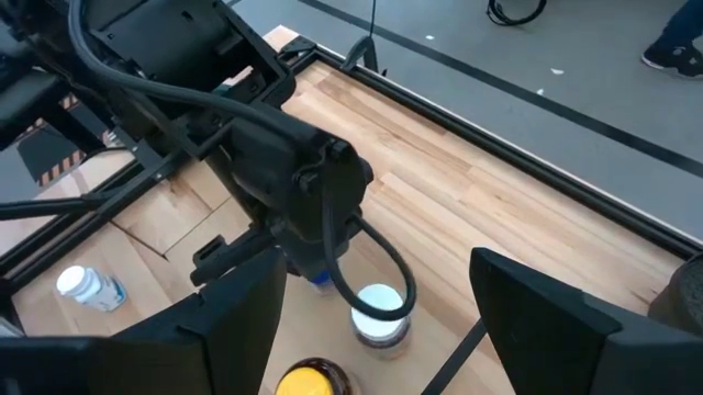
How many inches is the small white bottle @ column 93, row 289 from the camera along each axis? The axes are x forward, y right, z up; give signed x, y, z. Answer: (20.0, -14.4, -4.9)
